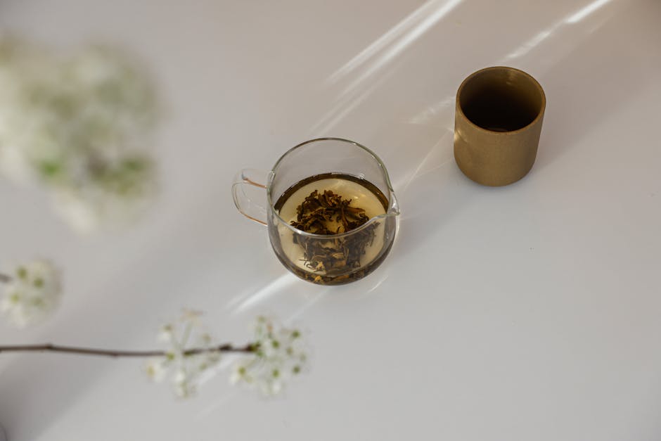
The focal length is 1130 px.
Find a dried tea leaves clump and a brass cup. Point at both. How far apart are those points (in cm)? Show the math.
Dried tea leaves clump: at (331, 224), depth ≈ 80.8 cm
Brass cup: at (498, 125), depth ≈ 85.7 cm
Difference in the image plane ≈ 14.7 cm
Depth difference = 85.7 − 80.8 = 4.9 cm
Distance = √(difference in the image plane² + depth difference²) = √(14.7² + 4.9²) = 15.5 cm
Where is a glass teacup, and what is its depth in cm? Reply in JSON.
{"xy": [325, 209], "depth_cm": 81.1}
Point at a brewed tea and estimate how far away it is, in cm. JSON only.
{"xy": [334, 221], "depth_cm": 80.9}
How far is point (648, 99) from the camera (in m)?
0.866
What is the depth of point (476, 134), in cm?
79.8
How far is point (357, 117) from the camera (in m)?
0.878
